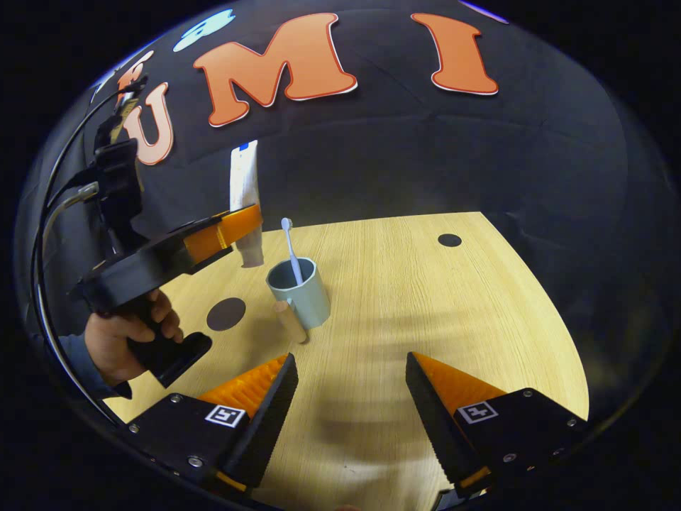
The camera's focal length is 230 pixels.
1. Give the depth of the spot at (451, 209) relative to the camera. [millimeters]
About 505 millimeters from the camera.
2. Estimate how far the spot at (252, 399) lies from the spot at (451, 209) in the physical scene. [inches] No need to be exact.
~22 inches
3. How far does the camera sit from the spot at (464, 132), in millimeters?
347 millimeters.
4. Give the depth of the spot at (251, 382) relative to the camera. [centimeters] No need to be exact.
Somewhere near 10 centimeters.
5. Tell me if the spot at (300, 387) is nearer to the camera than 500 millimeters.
yep
